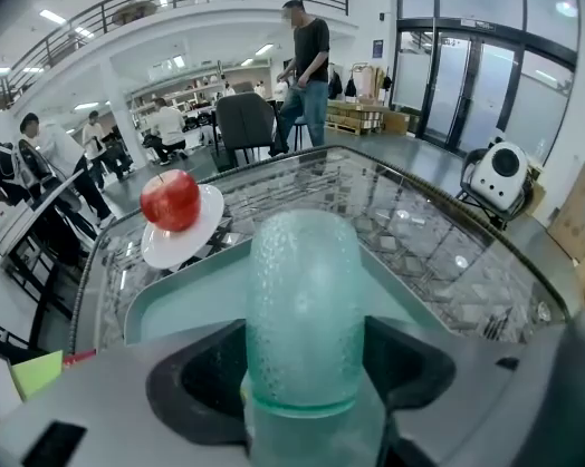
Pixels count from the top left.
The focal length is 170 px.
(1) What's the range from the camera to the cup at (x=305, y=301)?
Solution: 0.07 m
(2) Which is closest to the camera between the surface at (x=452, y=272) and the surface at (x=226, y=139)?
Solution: the surface at (x=452, y=272)
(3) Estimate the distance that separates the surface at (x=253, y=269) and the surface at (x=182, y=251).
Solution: 0.14 m
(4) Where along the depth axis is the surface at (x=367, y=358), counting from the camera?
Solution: 0.07 m
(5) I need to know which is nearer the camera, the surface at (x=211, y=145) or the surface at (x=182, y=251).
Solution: the surface at (x=182, y=251)
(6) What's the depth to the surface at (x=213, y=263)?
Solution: 0.16 m
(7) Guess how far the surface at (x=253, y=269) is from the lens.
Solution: 0.09 m
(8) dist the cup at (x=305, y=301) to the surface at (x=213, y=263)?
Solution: 0.13 m
